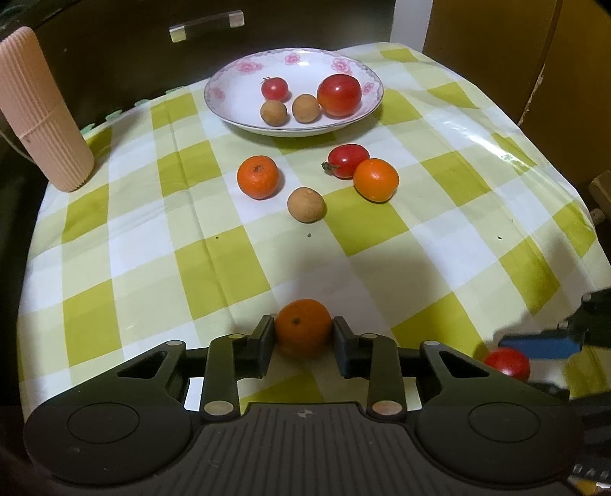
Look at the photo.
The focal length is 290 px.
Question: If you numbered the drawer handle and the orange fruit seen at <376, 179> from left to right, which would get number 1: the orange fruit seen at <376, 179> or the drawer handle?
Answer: the drawer handle

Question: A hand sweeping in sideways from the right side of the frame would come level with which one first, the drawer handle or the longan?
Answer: the longan

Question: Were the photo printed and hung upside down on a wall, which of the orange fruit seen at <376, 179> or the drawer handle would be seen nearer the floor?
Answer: the drawer handle

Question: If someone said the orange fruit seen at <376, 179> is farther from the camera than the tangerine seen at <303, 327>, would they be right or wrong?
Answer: right

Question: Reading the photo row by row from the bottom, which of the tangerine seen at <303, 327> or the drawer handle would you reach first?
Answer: the tangerine

